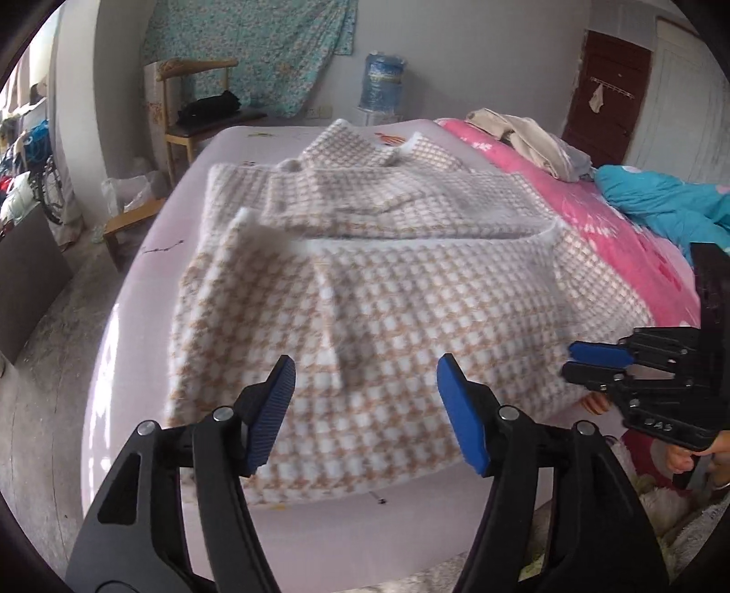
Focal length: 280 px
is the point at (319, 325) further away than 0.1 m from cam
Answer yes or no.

Yes

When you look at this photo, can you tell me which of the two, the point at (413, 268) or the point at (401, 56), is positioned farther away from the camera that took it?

The point at (401, 56)

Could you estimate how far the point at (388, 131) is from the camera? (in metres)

0.618 m

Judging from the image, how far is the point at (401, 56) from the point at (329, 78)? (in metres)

0.522 m

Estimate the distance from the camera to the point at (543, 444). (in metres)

0.062 m

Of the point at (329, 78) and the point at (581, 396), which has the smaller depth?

The point at (581, 396)

